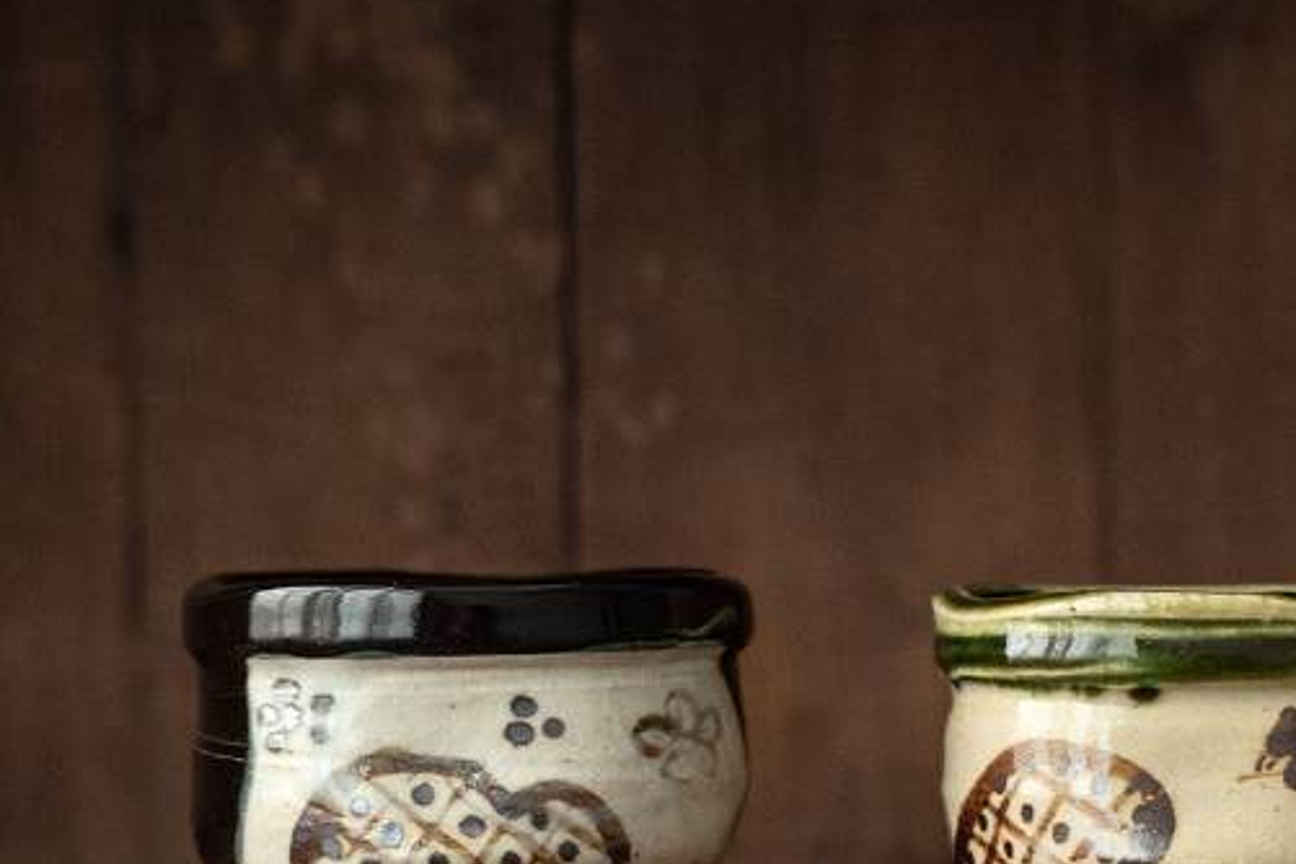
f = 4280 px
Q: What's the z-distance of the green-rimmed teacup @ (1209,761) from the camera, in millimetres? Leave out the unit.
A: 927
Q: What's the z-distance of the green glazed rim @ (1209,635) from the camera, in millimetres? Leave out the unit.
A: 923
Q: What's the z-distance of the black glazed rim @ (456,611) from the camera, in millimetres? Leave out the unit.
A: 930
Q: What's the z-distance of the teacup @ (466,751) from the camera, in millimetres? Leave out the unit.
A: 933
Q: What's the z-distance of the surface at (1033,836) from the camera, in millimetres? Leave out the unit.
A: 935
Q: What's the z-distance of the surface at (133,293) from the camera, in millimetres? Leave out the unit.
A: 1094
